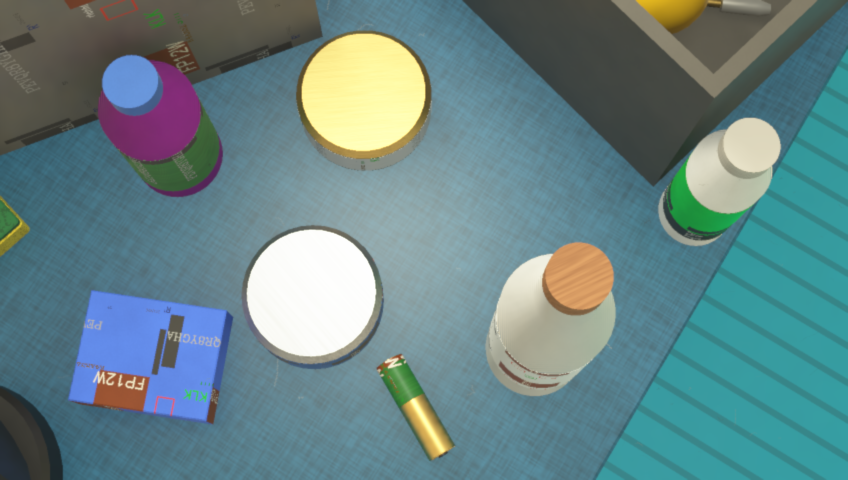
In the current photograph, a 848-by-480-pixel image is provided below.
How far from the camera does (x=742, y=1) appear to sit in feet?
2.634

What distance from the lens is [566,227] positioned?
0.783 meters

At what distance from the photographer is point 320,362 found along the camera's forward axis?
732 millimetres

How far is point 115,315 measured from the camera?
0.742 metres

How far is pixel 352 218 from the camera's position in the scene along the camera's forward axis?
2.573ft

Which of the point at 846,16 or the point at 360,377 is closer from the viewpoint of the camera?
the point at 360,377

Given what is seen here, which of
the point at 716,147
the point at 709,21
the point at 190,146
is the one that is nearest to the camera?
the point at 716,147

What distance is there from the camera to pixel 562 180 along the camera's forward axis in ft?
2.592

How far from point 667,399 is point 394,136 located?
86.8cm

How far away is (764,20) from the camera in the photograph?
811 mm

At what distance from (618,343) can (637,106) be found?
0.152 m

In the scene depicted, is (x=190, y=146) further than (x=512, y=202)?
No

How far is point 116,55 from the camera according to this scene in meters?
0.722

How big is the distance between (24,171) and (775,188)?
1064 mm

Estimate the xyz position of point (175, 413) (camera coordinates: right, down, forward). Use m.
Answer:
(-0.147, 0.103, 0.729)

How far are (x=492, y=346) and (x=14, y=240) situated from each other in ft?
1.019

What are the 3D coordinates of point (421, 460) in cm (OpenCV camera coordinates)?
(-0.2, 13.5, 75.0)
